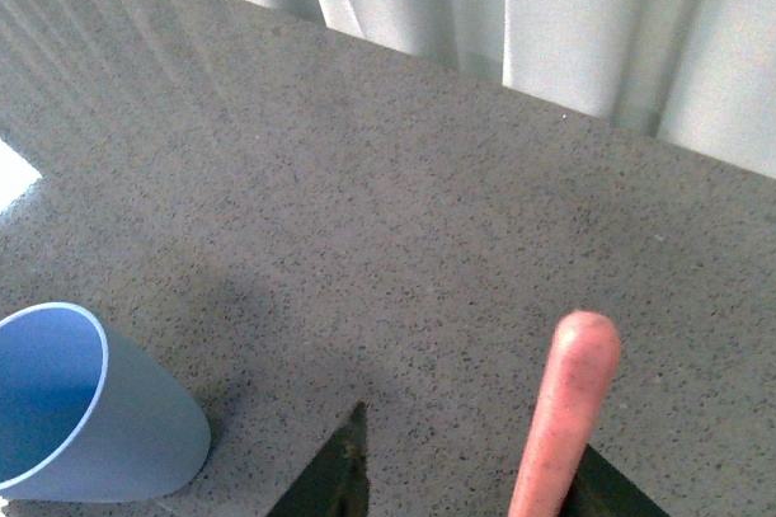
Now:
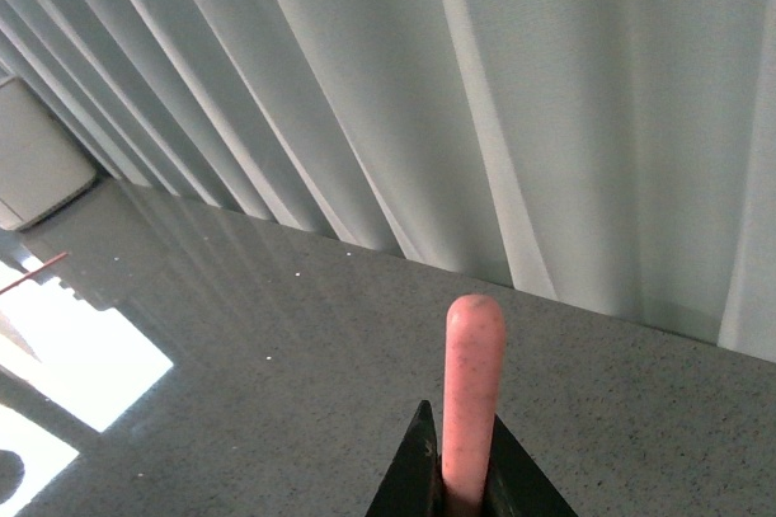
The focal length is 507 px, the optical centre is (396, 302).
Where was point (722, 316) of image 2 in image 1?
[502, 46]
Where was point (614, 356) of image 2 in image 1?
[399, 89]
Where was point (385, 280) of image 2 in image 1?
[191, 12]
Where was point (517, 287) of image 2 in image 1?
[324, 21]
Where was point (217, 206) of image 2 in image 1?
out of view
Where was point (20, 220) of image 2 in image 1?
out of view
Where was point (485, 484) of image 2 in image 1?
on the gripper
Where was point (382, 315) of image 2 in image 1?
[179, 47]
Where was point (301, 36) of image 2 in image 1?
out of view
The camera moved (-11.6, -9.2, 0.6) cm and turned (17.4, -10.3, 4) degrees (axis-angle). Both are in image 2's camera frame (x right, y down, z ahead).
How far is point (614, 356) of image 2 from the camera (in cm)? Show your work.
Same point in image 1: (399, 89)
Lens distortion: small
With the camera's turn undone = (399, 89) rotated by (-17.4, 10.3, -4) degrees = (479, 250)
Shift in x = 479 - 614 = -135 px
Pixels from centre = 479 - 396 = 83 px
Depth = (focal length · move right - pixels from centre · move ahead) / shift = (507 · (-11.6) - 83 · 0.6) / (-135) = (-5881.2 - 49.8) / (-135) = -5931 / (-135) = 43.9 cm
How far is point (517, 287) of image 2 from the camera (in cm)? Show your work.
Same point in image 1: (324, 21)
Lens distortion: small
With the camera's turn undone = (324, 21) rotated by (-17.4, 10.3, -4) degrees = (407, 202)
Shift in x = 407 - 517 = -110 px
Pixels from centre = 407 - 396 = 11 px
Depth = (focal length · move right - pixels from centre · move ahead) / shift = (507 · (-11.6) - 11 · 0.6) / (-110) = (-5881.2 - 6.6) / (-110) = -5887.8 / (-110) = 53.5 cm
